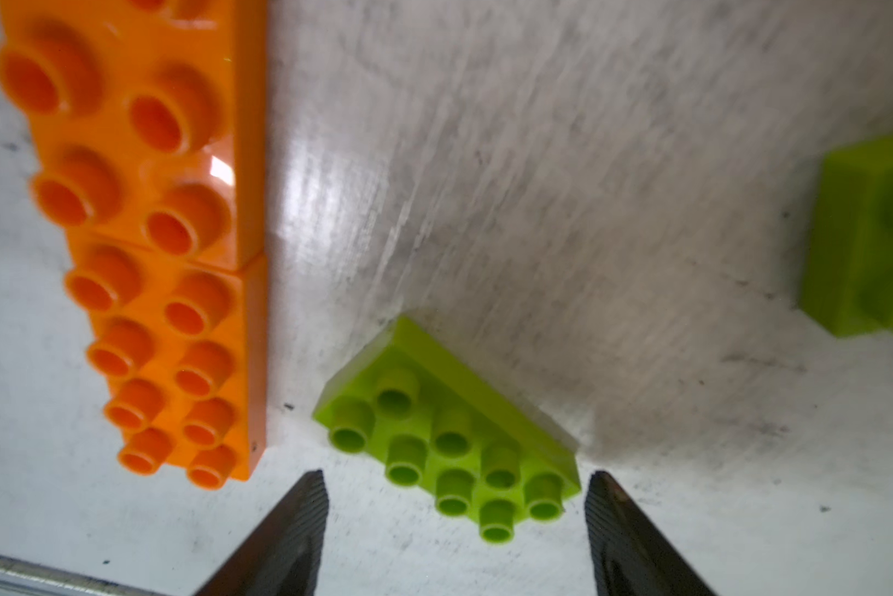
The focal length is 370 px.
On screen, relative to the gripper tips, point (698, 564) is lower.
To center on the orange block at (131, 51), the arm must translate left.
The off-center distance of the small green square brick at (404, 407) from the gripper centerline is 1.0 cm to the left.
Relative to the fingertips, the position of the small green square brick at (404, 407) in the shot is higher.
